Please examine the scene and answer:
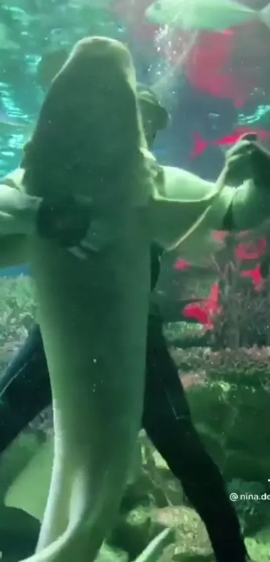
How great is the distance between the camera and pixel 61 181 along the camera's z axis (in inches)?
42.6

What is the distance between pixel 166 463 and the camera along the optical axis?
46.9 inches

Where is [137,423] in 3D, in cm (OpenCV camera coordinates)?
(1, 32, 117)

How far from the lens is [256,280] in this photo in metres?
1.25

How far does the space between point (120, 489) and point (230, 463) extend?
259 mm

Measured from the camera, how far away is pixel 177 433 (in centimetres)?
119

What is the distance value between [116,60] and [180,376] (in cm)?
69

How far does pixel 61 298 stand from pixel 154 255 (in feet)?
0.74

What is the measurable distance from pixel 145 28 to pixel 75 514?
3.55 ft

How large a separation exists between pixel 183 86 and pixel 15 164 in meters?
0.43

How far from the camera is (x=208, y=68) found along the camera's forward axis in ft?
3.97

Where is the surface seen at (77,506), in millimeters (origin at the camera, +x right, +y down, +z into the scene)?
(-126, 490, 1139)

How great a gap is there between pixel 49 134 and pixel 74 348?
0.45 metres

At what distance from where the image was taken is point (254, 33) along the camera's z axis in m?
1.21

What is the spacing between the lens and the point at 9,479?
1.22 m

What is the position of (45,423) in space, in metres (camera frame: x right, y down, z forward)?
(-0.20, 0.32, 1.17)

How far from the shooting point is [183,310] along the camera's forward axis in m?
1.20

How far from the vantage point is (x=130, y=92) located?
1.08 meters
